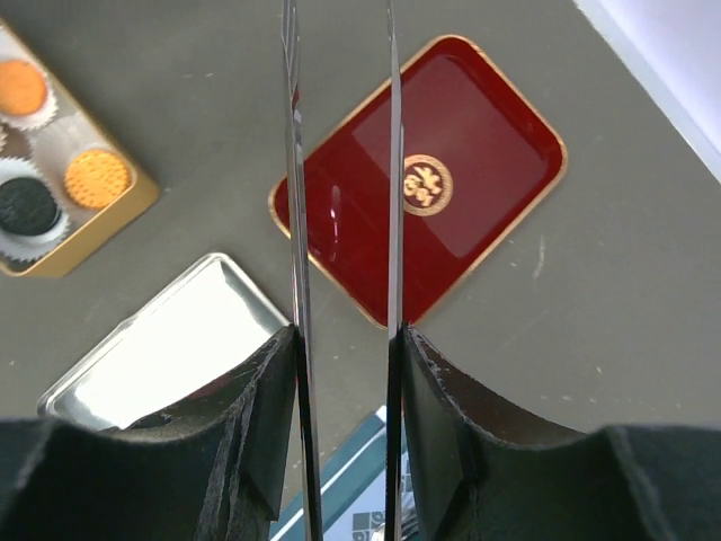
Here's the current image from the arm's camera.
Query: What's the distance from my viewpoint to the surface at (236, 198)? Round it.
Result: roughly 38 cm
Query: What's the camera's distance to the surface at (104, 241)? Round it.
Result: roughly 36 cm
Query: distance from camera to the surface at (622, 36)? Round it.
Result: roughly 44 cm
